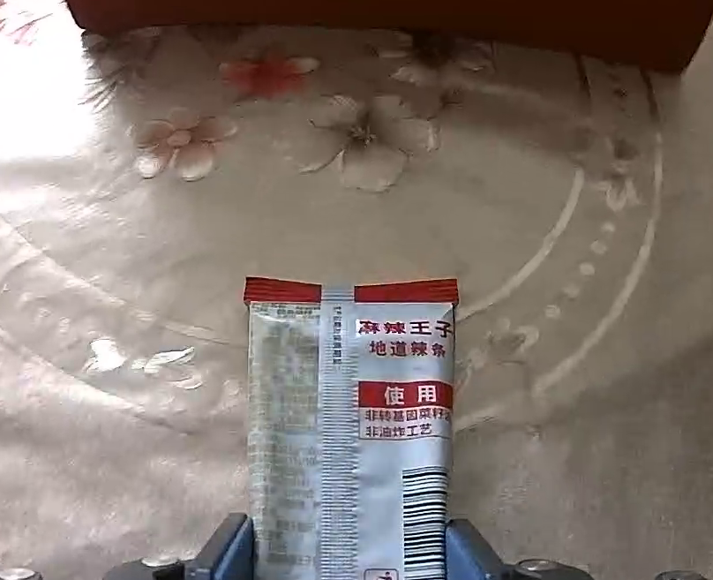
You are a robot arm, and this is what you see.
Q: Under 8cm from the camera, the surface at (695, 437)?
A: no
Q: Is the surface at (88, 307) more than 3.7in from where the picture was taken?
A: yes
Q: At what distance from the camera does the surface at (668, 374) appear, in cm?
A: 18.5
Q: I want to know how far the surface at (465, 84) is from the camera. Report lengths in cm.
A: 24.7
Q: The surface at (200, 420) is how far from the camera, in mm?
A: 179
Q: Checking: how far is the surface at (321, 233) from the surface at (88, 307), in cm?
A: 7.9
